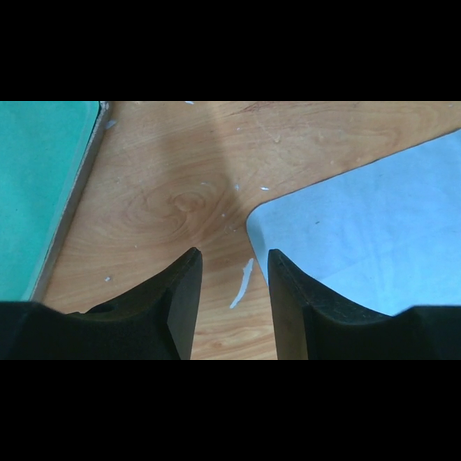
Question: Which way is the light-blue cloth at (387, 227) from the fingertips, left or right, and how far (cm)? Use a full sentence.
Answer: For the fingers to line up with the light-blue cloth at (387, 227), the hand should shift 8.7 cm right.

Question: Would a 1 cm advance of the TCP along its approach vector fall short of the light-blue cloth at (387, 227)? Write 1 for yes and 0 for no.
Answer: 1

